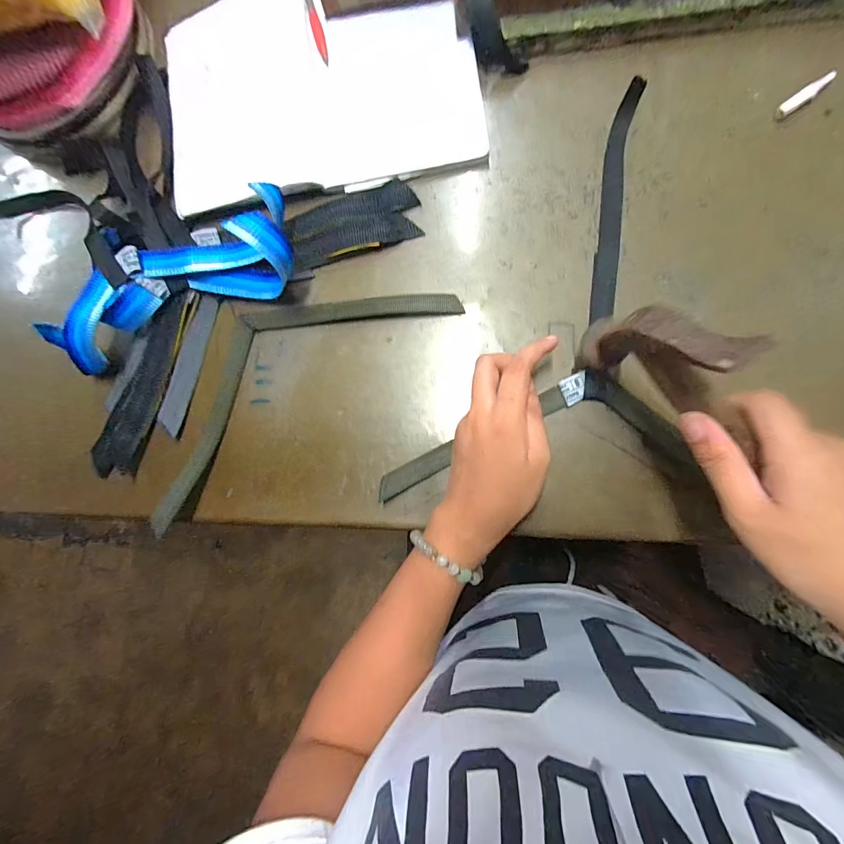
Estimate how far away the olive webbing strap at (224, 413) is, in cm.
32.2
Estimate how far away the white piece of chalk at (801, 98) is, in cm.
29.2
